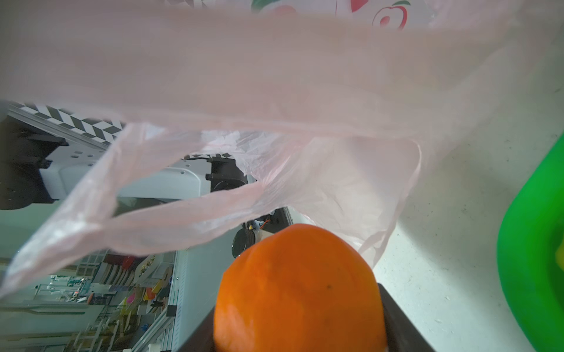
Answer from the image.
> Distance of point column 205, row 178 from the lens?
32.9 cm
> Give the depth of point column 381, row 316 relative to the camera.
6.9 cm
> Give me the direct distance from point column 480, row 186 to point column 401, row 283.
11.7 cm
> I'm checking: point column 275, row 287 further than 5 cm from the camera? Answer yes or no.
Yes
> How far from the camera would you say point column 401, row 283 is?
21.1 cm
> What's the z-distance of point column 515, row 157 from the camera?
16.5 cm
